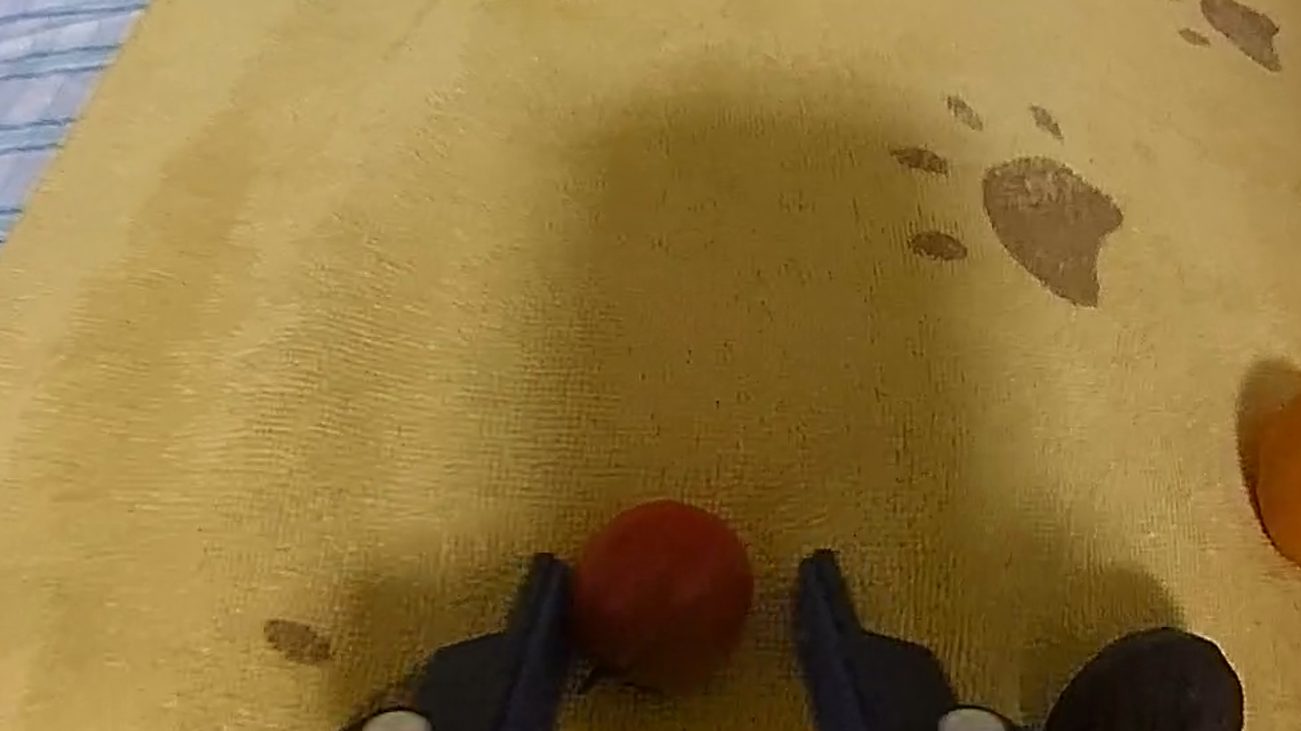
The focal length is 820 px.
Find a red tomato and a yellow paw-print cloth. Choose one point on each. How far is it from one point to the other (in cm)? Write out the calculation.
Red tomato: pixel (666, 571), depth ~ 10.8 cm
Yellow paw-print cloth: pixel (874, 163), depth ~ 17.6 cm
Difference in the image plane ~ 8.6 cm
Depth difference = 17.6 - 10.8 = 6.8 cm
Distance = sqrt(difference in the image plane**2 + depth difference**2) = sqrt(8.6**2 + 6.8**2) = 11.0 cm
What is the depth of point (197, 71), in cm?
18.3
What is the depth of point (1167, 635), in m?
0.105
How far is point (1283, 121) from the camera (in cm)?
20.4
